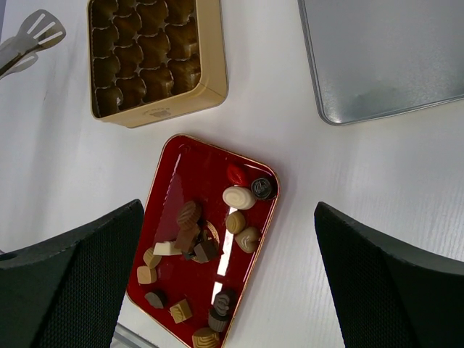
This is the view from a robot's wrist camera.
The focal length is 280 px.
If this image is rotated 90 degrees counterclockwise, would the silver lid at column 391, row 58 end up below or above the gripper?
above
Which side of the silver lid at column 391, row 58 is its far side from the gripper, right or left, as the camera sees it?
right
